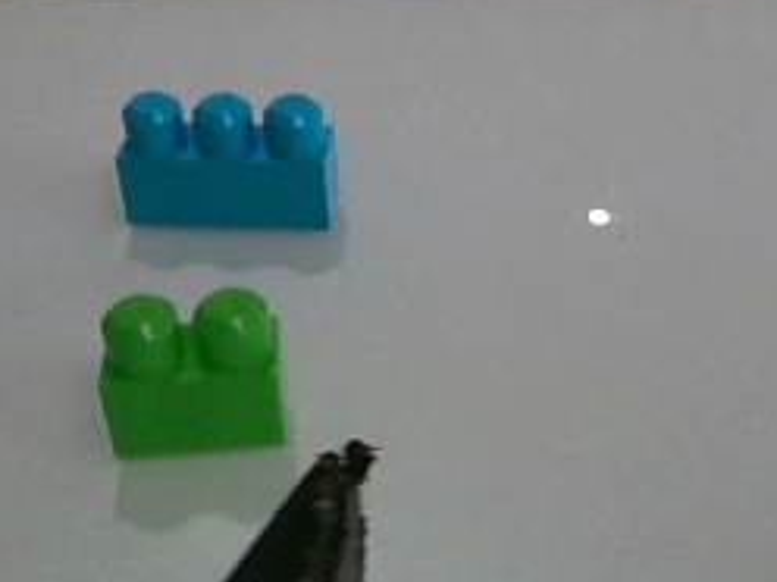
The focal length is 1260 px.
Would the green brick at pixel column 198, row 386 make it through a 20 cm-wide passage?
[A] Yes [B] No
A
